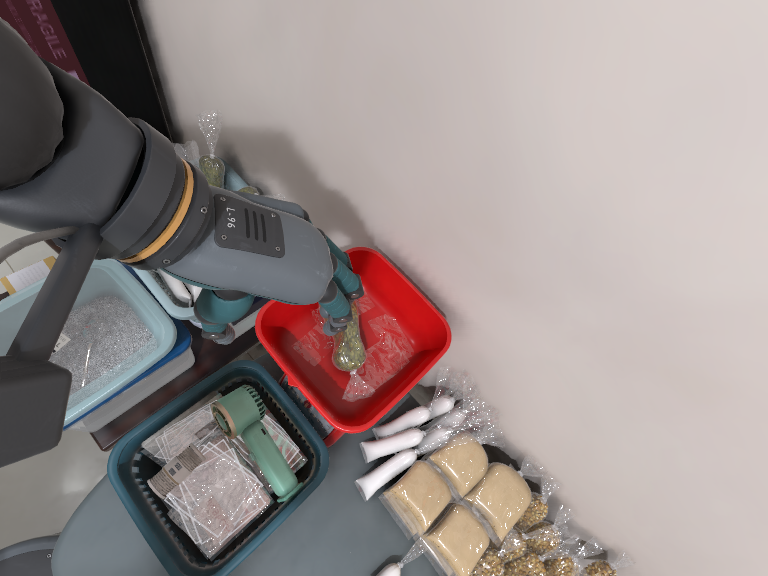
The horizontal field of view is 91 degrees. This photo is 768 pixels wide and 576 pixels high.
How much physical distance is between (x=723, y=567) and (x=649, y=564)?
121 millimetres

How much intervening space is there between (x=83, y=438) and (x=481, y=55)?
1.39 metres

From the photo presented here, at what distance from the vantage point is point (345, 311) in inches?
11.05

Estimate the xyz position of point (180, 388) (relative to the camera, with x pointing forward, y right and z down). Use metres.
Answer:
(0.860, -0.460, 0.227)

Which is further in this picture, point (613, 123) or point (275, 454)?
point (275, 454)

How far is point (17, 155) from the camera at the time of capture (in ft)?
0.41

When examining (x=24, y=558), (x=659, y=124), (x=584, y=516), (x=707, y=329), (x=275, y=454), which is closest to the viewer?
(x=659, y=124)

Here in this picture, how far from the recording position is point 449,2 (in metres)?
0.30

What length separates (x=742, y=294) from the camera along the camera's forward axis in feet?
0.89

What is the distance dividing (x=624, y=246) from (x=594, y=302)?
69mm

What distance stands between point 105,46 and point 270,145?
372 mm

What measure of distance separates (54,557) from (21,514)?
0.76 meters

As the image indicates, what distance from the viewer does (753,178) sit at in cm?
23.3

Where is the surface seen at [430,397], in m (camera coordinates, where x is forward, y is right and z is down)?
(0.742, 0.091, 0.214)

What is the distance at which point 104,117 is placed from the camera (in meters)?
0.15

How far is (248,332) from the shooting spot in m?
0.95

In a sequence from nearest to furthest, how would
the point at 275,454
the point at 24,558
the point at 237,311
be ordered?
the point at 237,311
the point at 275,454
the point at 24,558

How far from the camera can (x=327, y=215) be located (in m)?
0.64

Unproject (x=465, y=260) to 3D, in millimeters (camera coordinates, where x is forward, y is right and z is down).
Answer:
(457, 98, -33)

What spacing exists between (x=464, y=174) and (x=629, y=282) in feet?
0.59

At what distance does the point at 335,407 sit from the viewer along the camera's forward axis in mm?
493

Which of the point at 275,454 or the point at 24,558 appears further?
the point at 24,558
